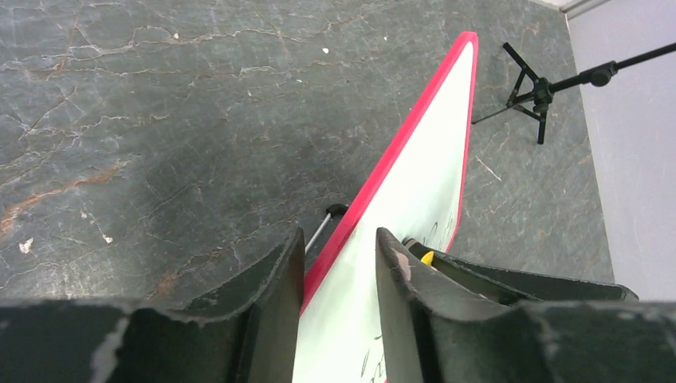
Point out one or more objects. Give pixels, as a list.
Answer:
- whiteboard [434,167]

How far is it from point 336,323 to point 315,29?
332mm

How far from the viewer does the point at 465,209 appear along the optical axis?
0.492 meters

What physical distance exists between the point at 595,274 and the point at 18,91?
0.890 metres

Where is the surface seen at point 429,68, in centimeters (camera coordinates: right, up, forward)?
(12.1, 17.5, 48.5)

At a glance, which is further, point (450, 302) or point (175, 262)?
point (175, 262)

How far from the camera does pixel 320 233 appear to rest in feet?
1.202

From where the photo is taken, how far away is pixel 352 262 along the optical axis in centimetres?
16.9

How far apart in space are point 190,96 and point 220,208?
0.106m

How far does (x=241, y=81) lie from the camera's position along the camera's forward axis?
0.338 m

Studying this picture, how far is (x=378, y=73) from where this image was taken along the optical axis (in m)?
0.434

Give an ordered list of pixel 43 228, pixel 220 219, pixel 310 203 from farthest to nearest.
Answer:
pixel 310 203, pixel 220 219, pixel 43 228

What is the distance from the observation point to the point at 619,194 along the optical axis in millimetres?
731

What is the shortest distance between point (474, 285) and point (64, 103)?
328 mm

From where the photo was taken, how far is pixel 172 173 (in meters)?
0.297

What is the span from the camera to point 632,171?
70.9cm

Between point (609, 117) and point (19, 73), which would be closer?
point (19, 73)

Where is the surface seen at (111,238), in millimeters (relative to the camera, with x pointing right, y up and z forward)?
(-182, -36, 268)
